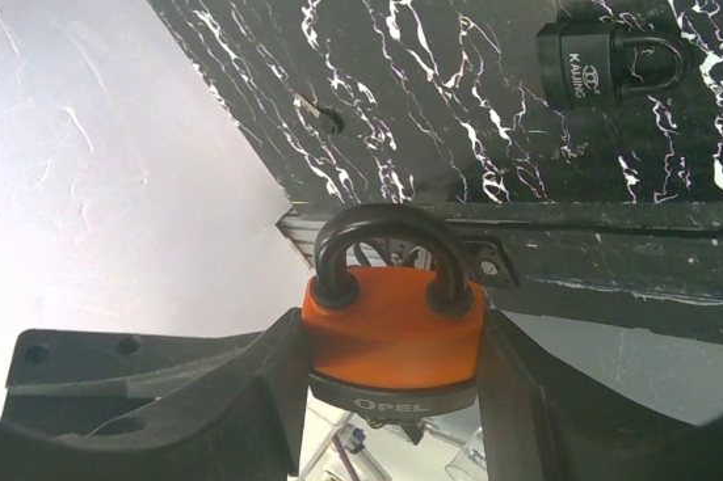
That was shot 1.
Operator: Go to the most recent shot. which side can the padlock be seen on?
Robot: right
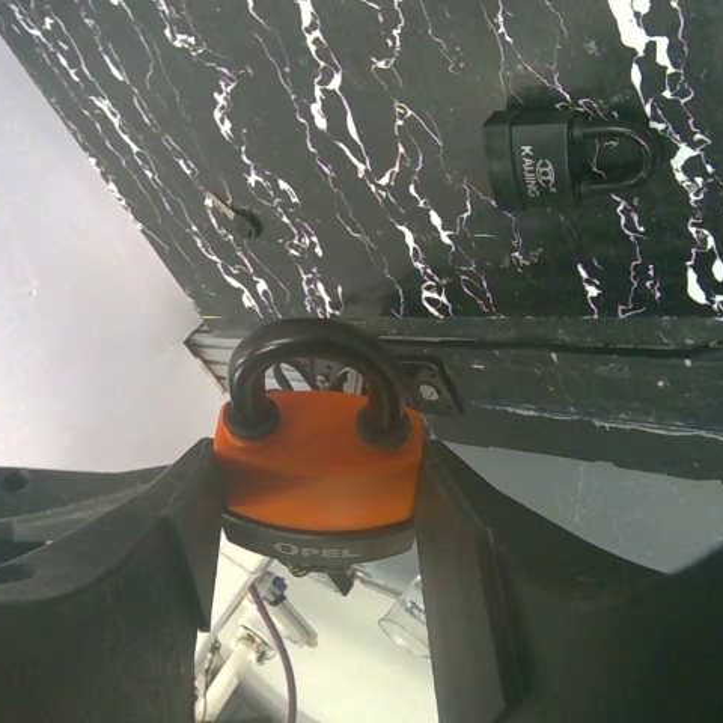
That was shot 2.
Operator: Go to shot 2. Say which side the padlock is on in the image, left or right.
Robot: right
